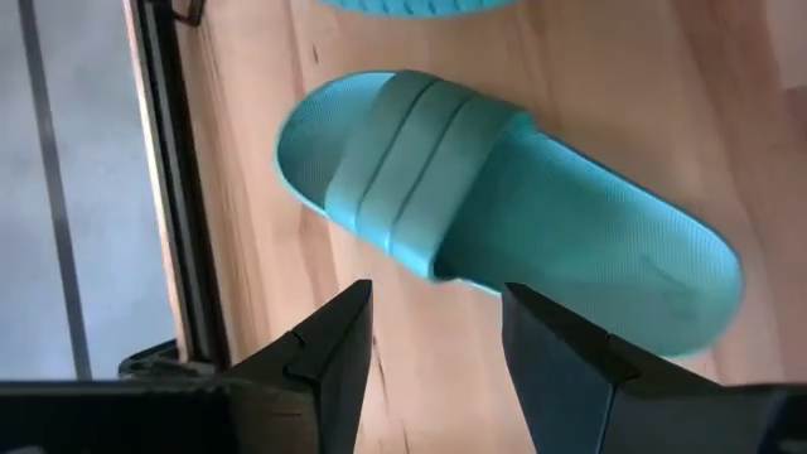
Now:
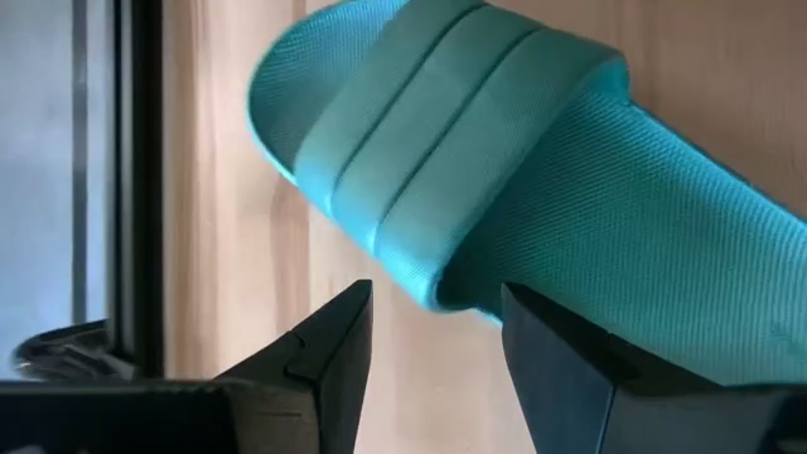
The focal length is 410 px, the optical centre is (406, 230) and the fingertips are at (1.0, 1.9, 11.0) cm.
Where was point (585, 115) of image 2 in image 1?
[510, 143]
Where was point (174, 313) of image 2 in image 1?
[233, 319]
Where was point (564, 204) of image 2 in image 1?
[505, 201]
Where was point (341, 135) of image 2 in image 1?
[355, 179]
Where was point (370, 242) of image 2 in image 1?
[385, 243]
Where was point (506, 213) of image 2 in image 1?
[468, 212]
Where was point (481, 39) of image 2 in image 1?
[436, 107]
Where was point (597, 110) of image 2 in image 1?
[517, 139]
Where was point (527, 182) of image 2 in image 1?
[480, 190]
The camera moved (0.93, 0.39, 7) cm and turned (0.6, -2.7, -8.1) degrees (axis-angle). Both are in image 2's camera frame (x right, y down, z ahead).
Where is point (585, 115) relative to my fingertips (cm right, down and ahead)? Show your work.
In image 1: (510, 143)
Lens distortion: small
Without the rotation = (510, 143) rotated by (-0.6, 2.7, 8.1) degrees = (542, 163)
Shift in y = 163 − 115 = 48 px
Pixels from centre = 163 − 230 = -67 px
Depth = (focal length × move down − pixels from centre × move ahead) ÷ shift = (410 × 0.39 − (-67) × 7) ÷ 48 = (159.9 − (-469)) ÷ 48 = 628.9 ÷ 48 = 13.1 cm
Right of the camera = (x − centre x) × depth ÷ focal length = (585 − 406) × 13.1 ÷ 410 = 5.7 cm
Down from the camera = (y − centre y) × depth ÷ focal length = (115 − 230) × 13.1 ÷ 410 = -3.7 cm
Offset = (right, down, depth) − fingertips = (5.7, -3.7, 13.1) − (1.0, 1.9, 11.0) = (4.7, -5.6, 2.1) cm
Would closing now pinch that exact spot? no
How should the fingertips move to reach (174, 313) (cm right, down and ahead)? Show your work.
In image 1: (233, 319)
Lens distortion: small
Without the rotation = (233, 319) rotated by (-0.6, 2.7, 8.1) degrees = (244, 298)
Shift in x = 244 − 174 = 70 px
Pixels from centre = 244 − 406 = -162 px
Depth = (focal length × move right − pixels from centre × move ahead) ÷ shift = (410 × 0.93 − (-162) × 7) ÷ 70 = (381.3 − (-1134)) ÷ 70 = 1515.3 ÷ 70 = 21.6 cm
Right of the camera = (x − centre x) × depth ÷ focal length = (174 − 406) × 21.6 ÷ 410 = -12.2 cm
Down from the camera = (y − centre y) × depth ÷ focal length = (313 − 230) × 21.6 ÷ 410 = 4.4 cm
Offset = (right, down, depth) − fingertips = (-12.2, 4.4, 21.6) − (1.0, 1.9, 11.0) = (-13.2, 2.5, 10.6) cm
Would closing now pinch that exact spot? no
